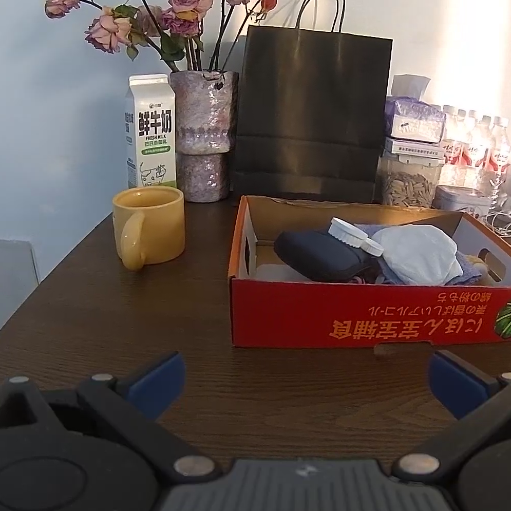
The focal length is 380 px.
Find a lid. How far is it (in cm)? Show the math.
Position in the image: (340, 230)
Opposite edges: (330, 225), (363, 241)
Span in pixels = sqrt((363 - 330)**2 + (241 - 225)**2) = 37 px
Actual span ~ 3.8 cm
Distance from the camera = focal length * actual span / span in pixels = 380 * 3.8 / 37 = 39.0 cm
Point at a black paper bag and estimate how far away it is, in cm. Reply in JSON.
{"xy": [311, 89], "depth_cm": 61.6}
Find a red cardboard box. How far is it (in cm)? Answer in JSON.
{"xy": [271, 314], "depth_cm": 31.9}
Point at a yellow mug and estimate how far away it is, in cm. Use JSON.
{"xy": [149, 216], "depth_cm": 42.5}
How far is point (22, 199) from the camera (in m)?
0.755
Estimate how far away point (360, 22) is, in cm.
65.4
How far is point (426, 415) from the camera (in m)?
0.278
